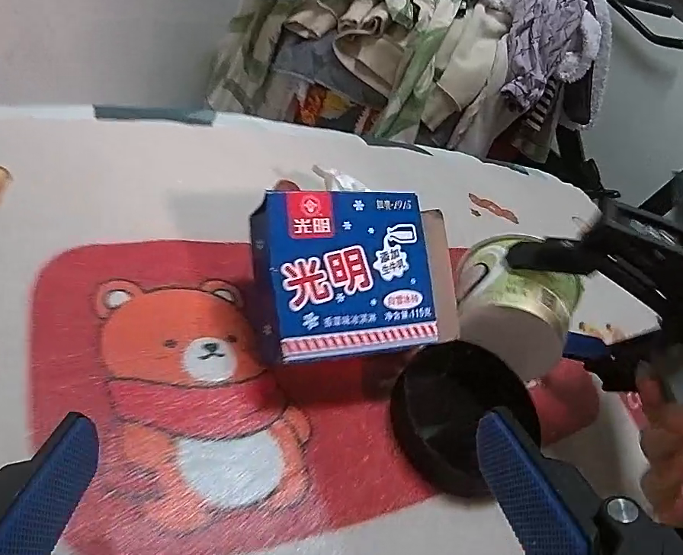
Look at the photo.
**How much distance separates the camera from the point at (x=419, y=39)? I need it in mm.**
That's 692 millimetres.

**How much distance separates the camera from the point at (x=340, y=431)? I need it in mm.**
That's 225 millimetres.

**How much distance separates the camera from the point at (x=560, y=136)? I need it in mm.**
That's 1176 millimetres.

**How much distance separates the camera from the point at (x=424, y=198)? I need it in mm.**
That's 428 millimetres.

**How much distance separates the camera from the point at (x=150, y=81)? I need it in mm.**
That's 939 millimetres.

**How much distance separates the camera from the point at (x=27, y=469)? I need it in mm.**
That's 74 millimetres.

